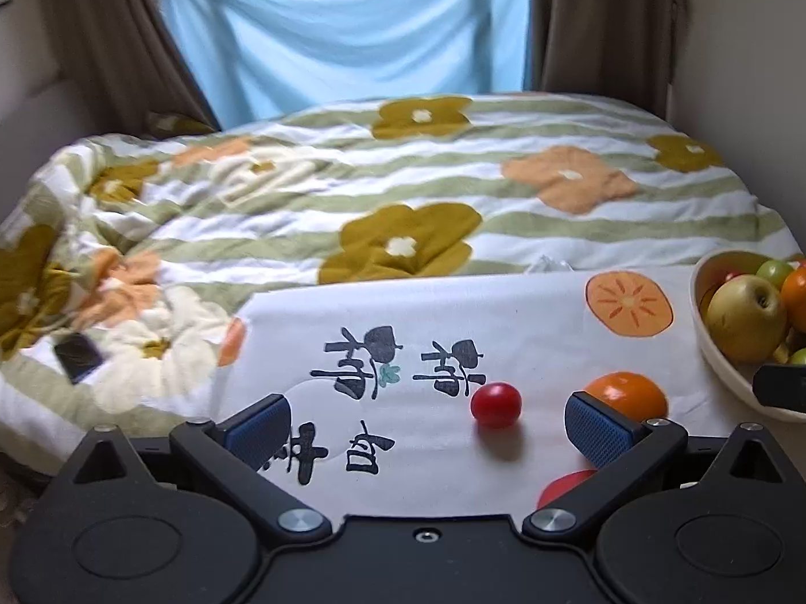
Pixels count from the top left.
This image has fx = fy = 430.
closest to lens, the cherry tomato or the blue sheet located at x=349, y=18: cherry tomato
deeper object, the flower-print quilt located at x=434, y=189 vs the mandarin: flower-print quilt
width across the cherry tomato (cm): 3
